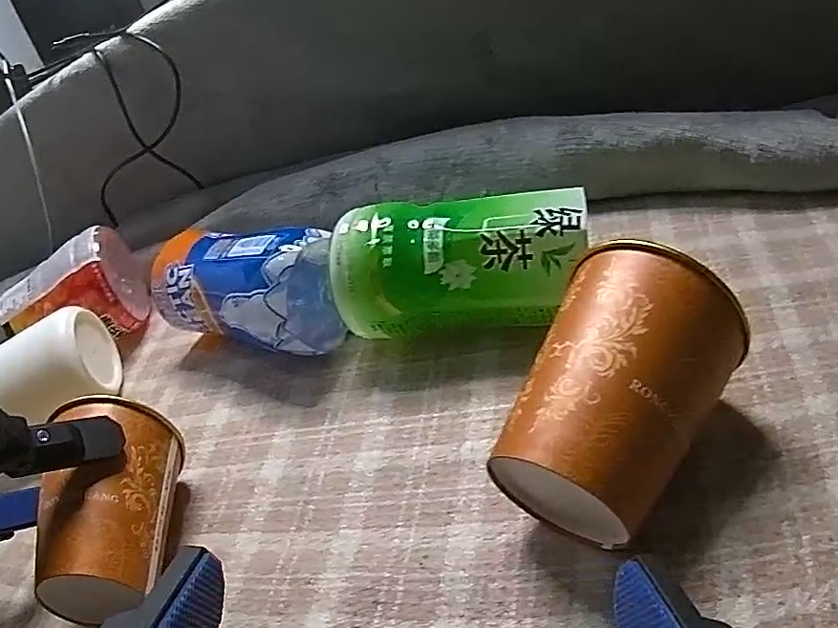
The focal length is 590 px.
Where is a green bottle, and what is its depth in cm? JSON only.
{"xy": [486, 262], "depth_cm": 23.5}
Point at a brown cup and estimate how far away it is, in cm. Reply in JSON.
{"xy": [646, 339], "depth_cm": 16.2}
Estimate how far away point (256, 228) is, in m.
0.369
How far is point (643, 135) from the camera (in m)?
0.278
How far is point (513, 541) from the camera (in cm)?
19.8
